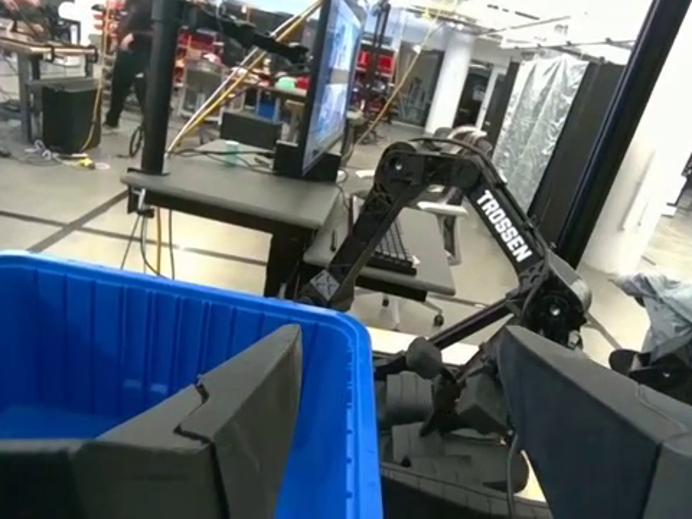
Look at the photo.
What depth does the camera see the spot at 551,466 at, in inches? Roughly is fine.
approximately 3 inches

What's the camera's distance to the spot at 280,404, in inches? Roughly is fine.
approximately 3 inches

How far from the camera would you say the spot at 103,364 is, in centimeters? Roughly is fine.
approximately 57 centimeters

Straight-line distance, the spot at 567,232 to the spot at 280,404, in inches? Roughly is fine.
approximately 24 inches

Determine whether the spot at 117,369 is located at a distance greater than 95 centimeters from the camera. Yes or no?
no

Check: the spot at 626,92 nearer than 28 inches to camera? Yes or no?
yes

